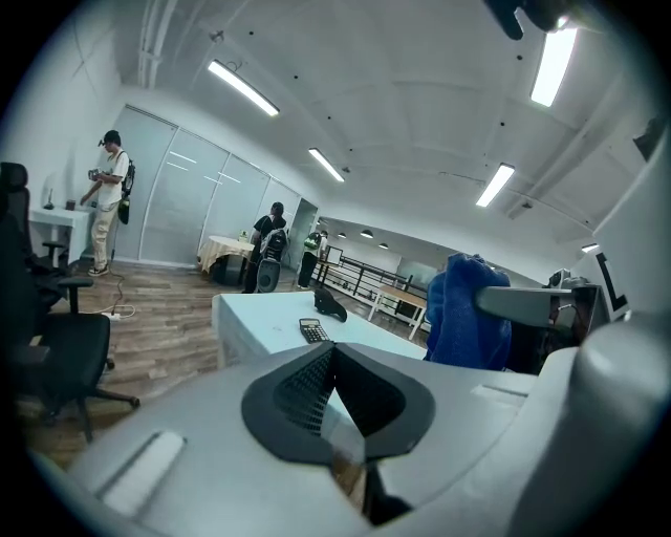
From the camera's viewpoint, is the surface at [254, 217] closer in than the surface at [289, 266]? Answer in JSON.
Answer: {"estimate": true}
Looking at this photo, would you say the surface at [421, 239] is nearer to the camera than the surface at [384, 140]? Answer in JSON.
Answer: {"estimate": false}
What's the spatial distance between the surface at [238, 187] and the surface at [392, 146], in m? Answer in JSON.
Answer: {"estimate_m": 3.34}
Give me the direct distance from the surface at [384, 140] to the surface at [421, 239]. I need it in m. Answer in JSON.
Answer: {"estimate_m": 2.47}
